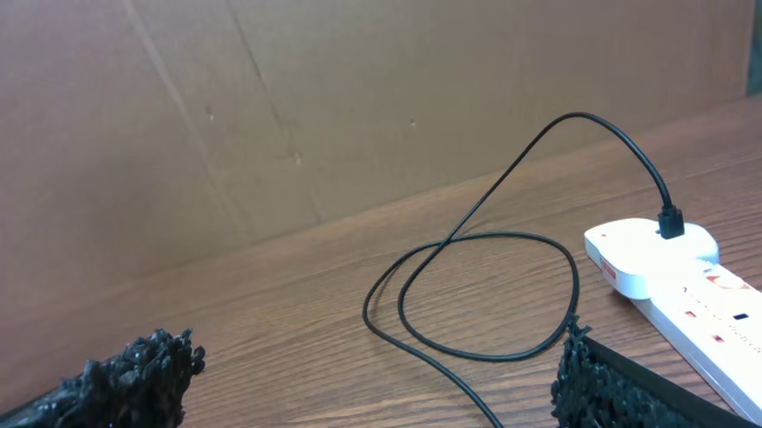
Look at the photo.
### What advance is still needed to bring the fingertips level with the power strip near [699, 303]?
~14.0 cm

### What is the lateral distance, with direction, from the gripper tips to the power strip near [699, 303]?
right: 21.7 cm

